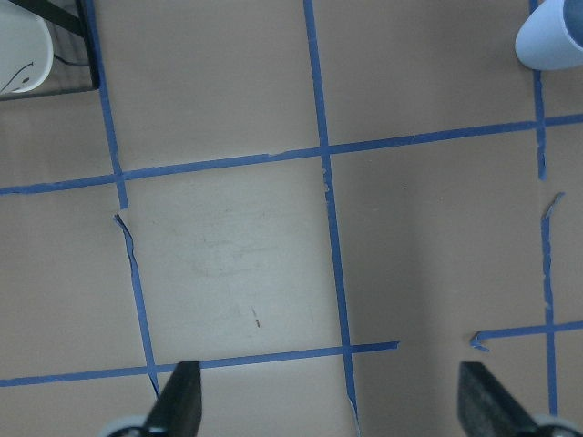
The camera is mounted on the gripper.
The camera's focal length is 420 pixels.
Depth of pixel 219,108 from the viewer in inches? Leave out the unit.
18.8

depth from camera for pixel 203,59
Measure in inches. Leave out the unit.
18.6

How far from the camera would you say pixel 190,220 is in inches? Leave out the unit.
19.6

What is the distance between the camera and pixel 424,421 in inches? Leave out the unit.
20.5

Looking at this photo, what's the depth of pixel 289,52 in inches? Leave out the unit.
18.4

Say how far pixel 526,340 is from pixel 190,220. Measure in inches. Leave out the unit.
16.7

